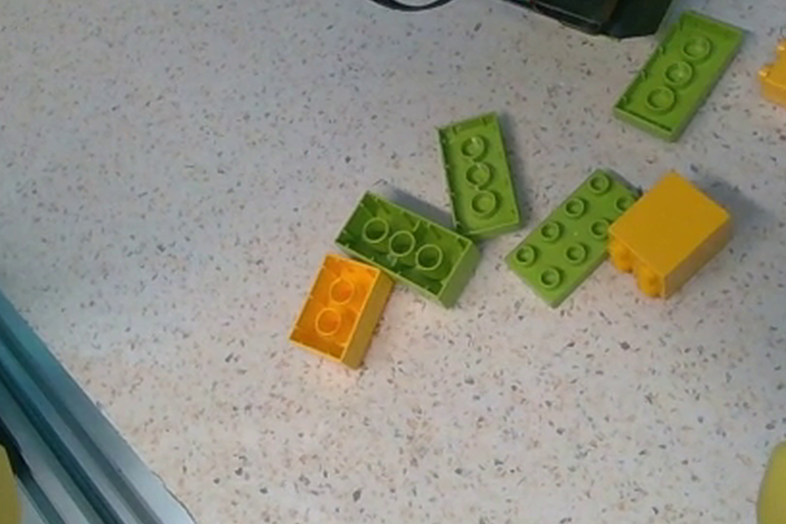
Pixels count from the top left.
Going by the picture, should the green brick at pixel (561, 251) be shifted right or left to make it more off-centre?

right

Would the green lego at pixel (690, 58) appear on the left or right if this photo were shown unmirrored?

right

Sliding the green brick at pixel (561, 251) straight sideways out of the frame, which way is the shorter trip, left or right?

right

Does hugging the left side of the frame give more or less clearance from the green lego at pixel (690, 58) than hugging the right side?

more

If the photo is cropped starting at the upper edge, would the green lego at pixel (690, 58) be removed before the green brick at pixel (561, 251)?

yes

